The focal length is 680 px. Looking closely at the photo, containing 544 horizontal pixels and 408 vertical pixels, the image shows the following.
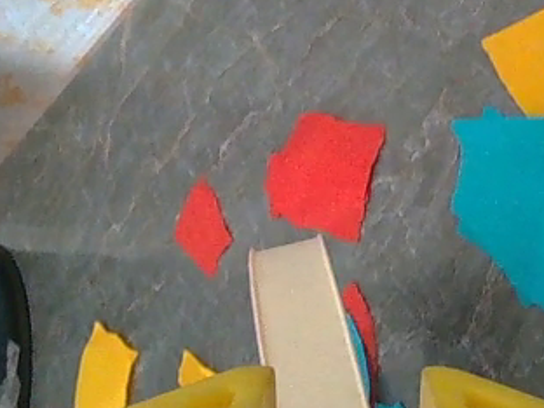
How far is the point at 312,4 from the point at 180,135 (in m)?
0.124

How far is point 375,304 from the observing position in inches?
11.14

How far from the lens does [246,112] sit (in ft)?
1.197

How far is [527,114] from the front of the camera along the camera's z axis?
0.234 metres

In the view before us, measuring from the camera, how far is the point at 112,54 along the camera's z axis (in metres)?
0.498

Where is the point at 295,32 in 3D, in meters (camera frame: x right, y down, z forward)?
(0.012, -0.087, 0.341)

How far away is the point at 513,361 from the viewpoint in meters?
0.232

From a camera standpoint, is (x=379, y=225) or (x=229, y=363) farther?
(x=229, y=363)

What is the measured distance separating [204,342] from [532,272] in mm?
195

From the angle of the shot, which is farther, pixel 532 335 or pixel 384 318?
pixel 384 318

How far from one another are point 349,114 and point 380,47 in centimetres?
3.3

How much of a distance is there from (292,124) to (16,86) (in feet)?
1.048

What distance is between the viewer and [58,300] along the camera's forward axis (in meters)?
0.515

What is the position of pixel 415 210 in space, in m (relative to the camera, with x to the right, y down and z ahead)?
(0.058, 0.002, 0.271)

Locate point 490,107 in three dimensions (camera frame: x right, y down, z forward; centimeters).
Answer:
(8.3, -3.6, 24.8)

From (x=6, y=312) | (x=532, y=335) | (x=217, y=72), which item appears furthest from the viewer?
(x=6, y=312)

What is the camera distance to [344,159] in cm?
30.4

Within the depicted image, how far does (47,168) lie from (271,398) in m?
0.507

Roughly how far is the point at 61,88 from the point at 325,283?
0.444m

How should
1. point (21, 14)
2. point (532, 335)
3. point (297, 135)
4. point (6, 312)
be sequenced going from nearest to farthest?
point (532, 335), point (297, 135), point (21, 14), point (6, 312)

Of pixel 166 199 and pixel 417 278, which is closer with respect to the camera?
pixel 417 278

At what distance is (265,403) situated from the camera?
86 millimetres

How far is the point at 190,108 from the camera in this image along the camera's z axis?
40.8 centimetres
